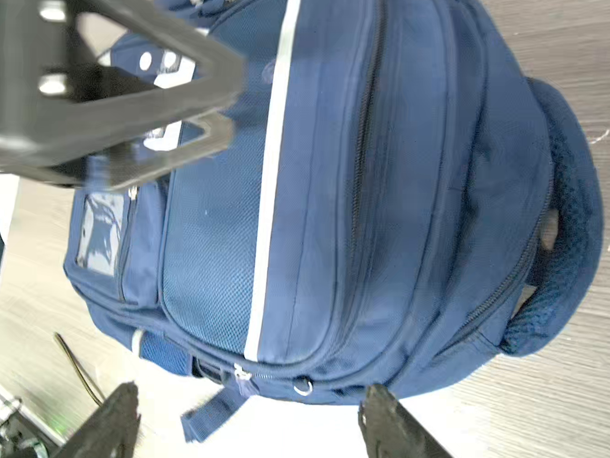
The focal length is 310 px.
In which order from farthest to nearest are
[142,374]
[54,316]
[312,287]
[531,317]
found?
[54,316]
[142,374]
[531,317]
[312,287]

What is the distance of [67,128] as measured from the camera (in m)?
0.08

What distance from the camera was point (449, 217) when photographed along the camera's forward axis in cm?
17.4

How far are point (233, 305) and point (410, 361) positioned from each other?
0.11 m

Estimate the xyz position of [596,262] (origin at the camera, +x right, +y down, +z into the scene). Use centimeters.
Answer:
(16.2, 1.7, 20.4)

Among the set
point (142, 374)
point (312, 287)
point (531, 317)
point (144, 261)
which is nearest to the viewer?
point (312, 287)

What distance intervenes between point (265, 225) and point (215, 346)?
0.266 feet

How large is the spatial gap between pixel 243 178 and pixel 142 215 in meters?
0.13

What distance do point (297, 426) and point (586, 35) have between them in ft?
1.15

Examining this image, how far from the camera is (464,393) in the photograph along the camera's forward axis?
24.2 centimetres

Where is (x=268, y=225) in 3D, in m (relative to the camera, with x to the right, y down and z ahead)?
(-0.023, -0.002, 0.182)

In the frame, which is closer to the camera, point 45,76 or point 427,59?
point 45,76

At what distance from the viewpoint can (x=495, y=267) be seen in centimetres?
18.6

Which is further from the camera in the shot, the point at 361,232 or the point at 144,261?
the point at 144,261

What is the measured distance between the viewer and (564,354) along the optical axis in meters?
0.23

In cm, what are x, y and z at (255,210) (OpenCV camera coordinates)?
(-3.2, -1.1, 18.6)

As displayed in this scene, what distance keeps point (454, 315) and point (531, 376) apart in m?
0.09

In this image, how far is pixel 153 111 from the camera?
0.10 meters

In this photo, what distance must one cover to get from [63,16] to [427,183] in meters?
0.17

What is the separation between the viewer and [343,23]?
17.7 cm

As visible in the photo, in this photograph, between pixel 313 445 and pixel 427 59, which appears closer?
pixel 427 59

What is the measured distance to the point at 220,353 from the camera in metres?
0.19

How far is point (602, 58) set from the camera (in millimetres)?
238
